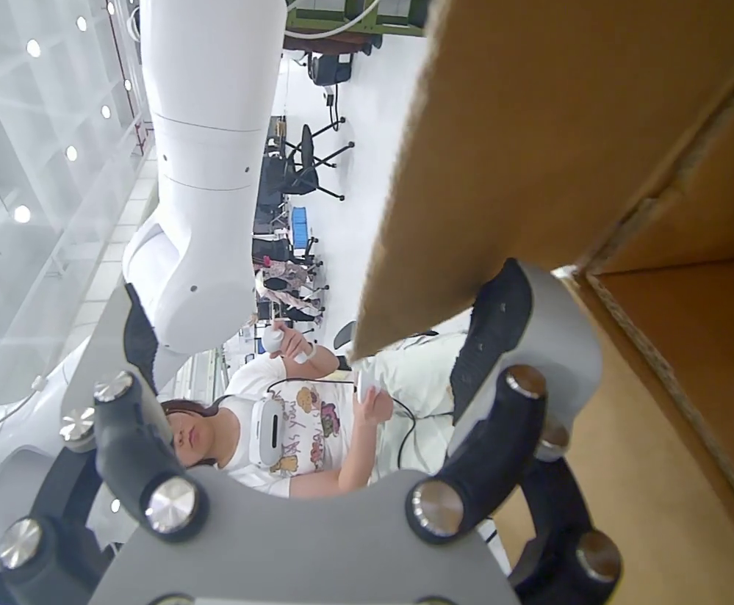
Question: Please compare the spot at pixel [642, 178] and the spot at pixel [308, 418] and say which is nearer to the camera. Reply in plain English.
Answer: The nearer to the camera, of the spot at pixel [642, 178] and the spot at pixel [308, 418], is the spot at pixel [642, 178].

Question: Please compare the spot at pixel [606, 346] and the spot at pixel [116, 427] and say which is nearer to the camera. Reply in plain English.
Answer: The nearer to the camera, of the spot at pixel [606, 346] and the spot at pixel [116, 427], is the spot at pixel [116, 427].

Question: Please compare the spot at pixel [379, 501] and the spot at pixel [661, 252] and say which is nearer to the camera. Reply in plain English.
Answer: The nearer to the camera, of the spot at pixel [379, 501] and the spot at pixel [661, 252], is the spot at pixel [379, 501].

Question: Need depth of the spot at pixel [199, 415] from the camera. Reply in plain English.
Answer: The camera's distance to the spot at pixel [199, 415] comes out to 886 mm.

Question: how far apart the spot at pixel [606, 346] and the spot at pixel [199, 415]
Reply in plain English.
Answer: distance from the spot at pixel [606, 346] to the spot at pixel [199, 415] is roughly 952 mm

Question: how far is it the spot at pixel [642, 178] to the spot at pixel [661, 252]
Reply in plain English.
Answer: Straight-line distance, the spot at pixel [642, 178] to the spot at pixel [661, 252]: 47 mm.

